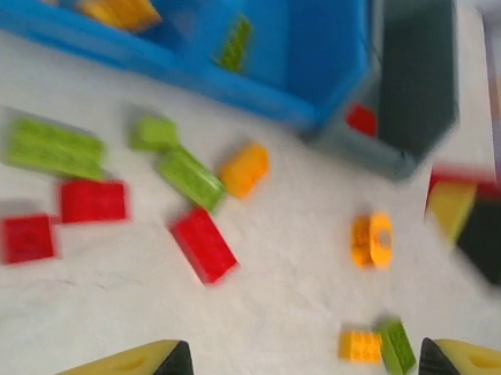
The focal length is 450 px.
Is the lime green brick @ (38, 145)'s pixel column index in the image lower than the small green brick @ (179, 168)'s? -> yes
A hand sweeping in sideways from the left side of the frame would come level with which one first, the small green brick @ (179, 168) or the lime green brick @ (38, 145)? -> the lime green brick
